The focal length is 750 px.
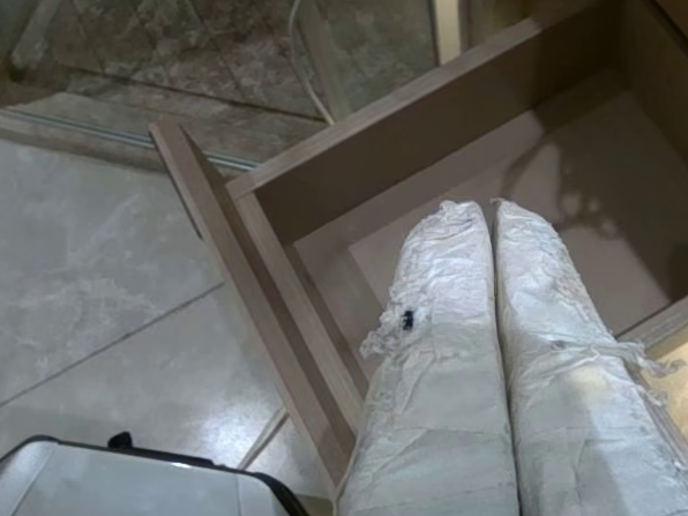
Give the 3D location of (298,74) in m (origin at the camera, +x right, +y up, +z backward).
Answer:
(-0.063, 0.261, -1.076)

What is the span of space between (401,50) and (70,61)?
1.630 ft

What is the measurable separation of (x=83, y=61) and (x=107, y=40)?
48 millimetres

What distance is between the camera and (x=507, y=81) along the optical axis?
65.6 centimetres

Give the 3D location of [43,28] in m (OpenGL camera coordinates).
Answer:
(-0.455, 0.351, -1.193)

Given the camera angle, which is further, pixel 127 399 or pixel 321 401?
pixel 127 399

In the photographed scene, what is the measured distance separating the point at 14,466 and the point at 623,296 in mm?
567

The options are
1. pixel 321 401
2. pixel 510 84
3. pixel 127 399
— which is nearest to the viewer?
pixel 321 401

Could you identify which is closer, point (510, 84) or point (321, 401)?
point (321, 401)

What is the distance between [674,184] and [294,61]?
23.81 inches

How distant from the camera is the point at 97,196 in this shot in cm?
109.1

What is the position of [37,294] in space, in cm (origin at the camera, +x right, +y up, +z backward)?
(-41.0, -5.0, -105.2)

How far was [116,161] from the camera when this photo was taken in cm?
110.5

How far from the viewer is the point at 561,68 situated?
2.225 ft

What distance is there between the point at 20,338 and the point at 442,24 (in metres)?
0.686

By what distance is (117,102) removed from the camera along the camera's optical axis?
1.128 m

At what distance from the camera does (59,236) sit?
108.0 centimetres

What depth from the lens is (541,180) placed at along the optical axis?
693 mm

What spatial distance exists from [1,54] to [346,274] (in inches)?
28.42

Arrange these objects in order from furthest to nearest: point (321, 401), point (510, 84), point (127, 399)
point (127, 399), point (510, 84), point (321, 401)

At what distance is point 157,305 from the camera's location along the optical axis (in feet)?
3.329

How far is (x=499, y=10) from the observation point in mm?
747

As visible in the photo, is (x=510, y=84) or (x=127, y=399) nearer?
(x=510, y=84)
